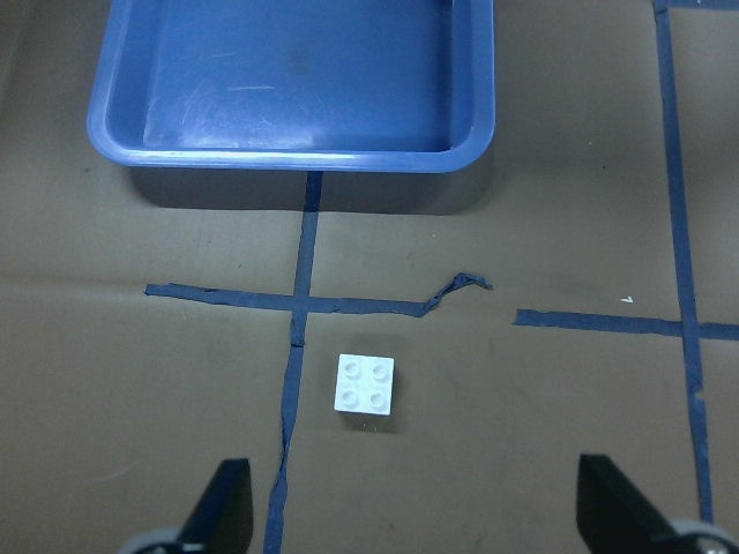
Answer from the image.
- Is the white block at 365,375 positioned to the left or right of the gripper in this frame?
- Confirmed: left.
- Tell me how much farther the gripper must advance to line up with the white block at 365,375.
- Roughly 14.3cm.
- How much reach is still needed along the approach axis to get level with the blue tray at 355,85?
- Looks like 23.9cm.
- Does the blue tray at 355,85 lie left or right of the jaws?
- Going by the photo, left.
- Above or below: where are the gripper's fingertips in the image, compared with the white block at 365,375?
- In the image, the gripper's fingertips are below the white block at 365,375.
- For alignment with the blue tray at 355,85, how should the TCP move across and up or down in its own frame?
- Move 2.5cm left and 16.7cm up.
